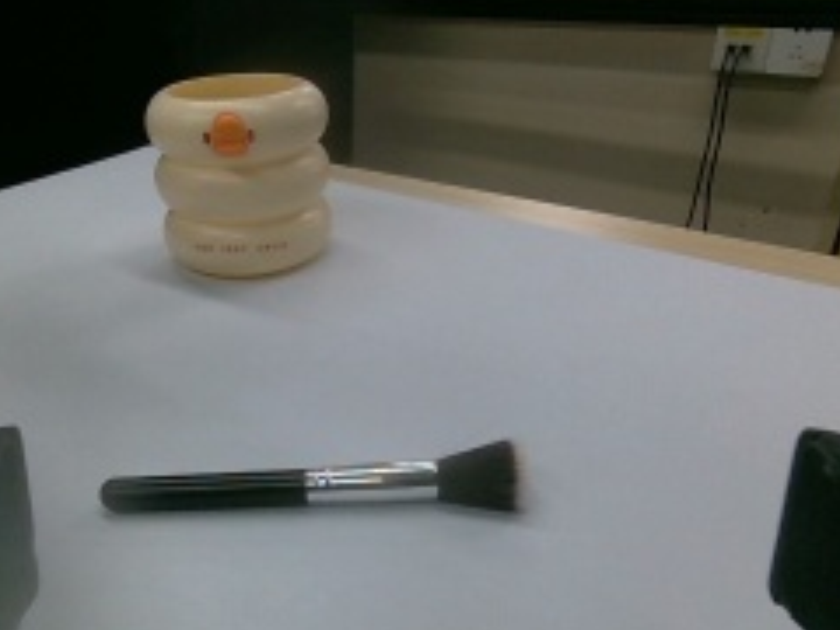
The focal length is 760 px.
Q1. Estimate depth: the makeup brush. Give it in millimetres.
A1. 260 millimeters

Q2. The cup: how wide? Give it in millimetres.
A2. 100 millimeters

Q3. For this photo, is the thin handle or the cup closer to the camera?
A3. The thin handle

